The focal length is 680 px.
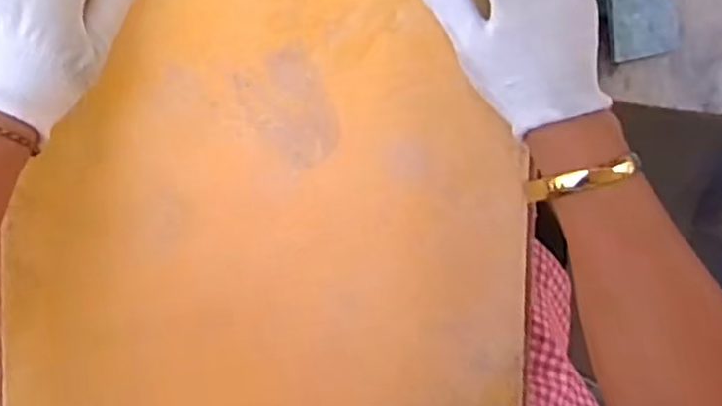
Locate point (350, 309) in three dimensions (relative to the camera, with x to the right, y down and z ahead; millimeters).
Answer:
(-8, 67, 436)

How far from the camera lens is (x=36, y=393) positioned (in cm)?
39.4

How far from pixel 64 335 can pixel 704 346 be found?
1.141 feet

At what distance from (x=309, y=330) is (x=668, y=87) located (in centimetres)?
29.0

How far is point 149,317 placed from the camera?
40.9 centimetres

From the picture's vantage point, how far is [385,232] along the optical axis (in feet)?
1.43

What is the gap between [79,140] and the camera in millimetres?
383

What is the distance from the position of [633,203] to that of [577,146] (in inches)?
1.63

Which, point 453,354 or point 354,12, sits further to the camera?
point 453,354

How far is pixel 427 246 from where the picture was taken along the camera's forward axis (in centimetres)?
44.6

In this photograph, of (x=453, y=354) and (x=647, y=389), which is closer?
(x=647, y=389)

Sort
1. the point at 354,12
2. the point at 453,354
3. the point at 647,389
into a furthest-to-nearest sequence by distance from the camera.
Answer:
the point at 453,354 > the point at 354,12 > the point at 647,389

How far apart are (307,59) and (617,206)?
0.19m

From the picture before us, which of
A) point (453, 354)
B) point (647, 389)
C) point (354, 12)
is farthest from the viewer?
point (453, 354)

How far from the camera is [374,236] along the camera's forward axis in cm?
43.4

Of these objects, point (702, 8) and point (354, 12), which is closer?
point (354, 12)

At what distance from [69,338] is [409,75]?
26.2cm

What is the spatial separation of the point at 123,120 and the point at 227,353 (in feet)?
0.51

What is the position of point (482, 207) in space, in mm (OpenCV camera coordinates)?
(75, 2, 449)

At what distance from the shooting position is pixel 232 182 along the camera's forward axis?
1.337 feet

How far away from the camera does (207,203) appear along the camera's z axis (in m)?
0.41

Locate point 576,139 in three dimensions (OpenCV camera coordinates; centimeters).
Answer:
(11.8, -3.6, 40.0)

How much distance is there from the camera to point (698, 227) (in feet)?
3.54
